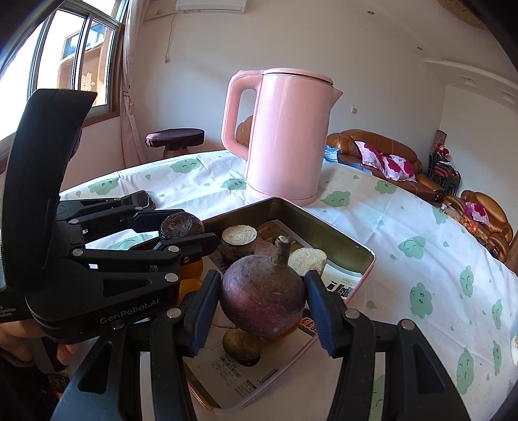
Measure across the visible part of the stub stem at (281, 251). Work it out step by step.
True size ≈ 1.5 cm
Opposite edges: (280, 264), (284, 236)
Apparent size = √((284 - 280)² + (264 - 236)²) = 28 px
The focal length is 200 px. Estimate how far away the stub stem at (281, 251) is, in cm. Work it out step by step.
Distance from the camera = focal length × true size / apparent size = 200 × 1.5 / 28 = 10.7 cm
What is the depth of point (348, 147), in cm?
214.4
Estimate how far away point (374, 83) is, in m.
2.05
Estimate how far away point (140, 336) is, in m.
0.06
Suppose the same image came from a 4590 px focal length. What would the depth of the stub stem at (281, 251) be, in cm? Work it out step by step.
Distance from the camera = focal length × true size / apparent size = 4590 × 1.5 / 28 = 245.9 cm
